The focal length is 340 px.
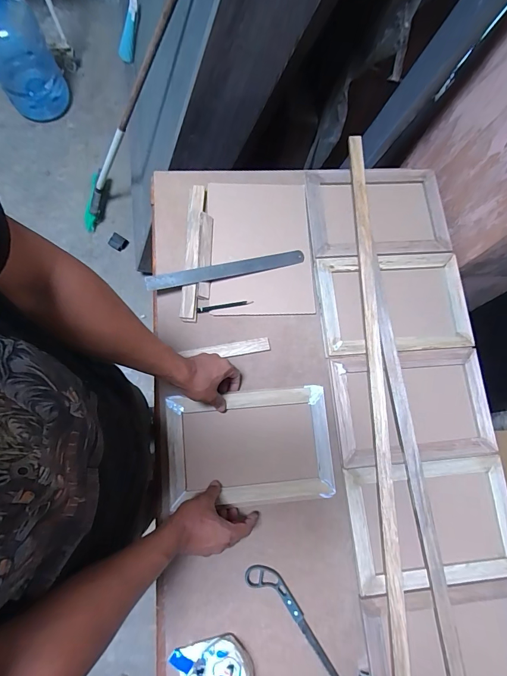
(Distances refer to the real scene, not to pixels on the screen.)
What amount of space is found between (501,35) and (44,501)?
109.0 cm

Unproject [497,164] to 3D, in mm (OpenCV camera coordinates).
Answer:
(468, -328, 700)

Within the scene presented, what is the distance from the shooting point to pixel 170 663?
1.660 feet

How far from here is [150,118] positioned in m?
1.395

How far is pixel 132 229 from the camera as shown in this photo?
1536mm

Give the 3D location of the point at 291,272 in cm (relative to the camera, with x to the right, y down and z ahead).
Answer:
(7.9, -13.3, 73.5)

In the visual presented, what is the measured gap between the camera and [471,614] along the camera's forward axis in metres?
0.552

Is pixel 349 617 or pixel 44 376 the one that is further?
pixel 349 617

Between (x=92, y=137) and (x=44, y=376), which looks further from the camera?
(x=92, y=137)

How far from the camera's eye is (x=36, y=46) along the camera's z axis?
1554 mm

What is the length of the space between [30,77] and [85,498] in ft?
6.611

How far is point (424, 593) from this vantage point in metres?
0.558

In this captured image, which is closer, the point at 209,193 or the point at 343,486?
the point at 343,486

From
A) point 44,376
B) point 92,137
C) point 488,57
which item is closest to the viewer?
point 44,376

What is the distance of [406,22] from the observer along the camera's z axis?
0.794 meters

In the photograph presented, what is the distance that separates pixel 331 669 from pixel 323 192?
0.909 metres

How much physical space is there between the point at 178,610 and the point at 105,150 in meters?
1.766

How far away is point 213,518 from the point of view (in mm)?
499

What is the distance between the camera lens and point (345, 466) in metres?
0.613

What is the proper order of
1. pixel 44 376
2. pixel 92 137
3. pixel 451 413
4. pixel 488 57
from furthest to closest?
pixel 92 137
pixel 488 57
pixel 451 413
pixel 44 376

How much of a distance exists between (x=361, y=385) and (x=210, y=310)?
0.330 metres

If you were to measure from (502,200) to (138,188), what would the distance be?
143.1cm

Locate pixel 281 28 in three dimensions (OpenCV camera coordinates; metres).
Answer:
(0.049, -0.556, 0.675)
